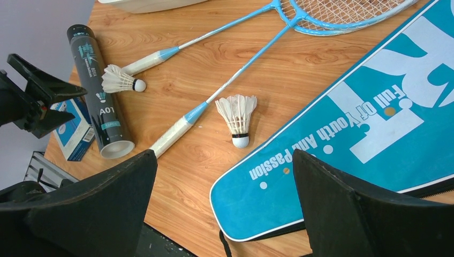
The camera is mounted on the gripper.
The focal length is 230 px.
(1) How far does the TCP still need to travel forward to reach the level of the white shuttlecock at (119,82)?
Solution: 31.3 centimeters
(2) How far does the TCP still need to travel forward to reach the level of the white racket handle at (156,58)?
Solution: 34.4 centimeters
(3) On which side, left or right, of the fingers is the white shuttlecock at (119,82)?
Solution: left
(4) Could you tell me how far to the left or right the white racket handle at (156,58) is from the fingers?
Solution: 14.1 centimeters to the left
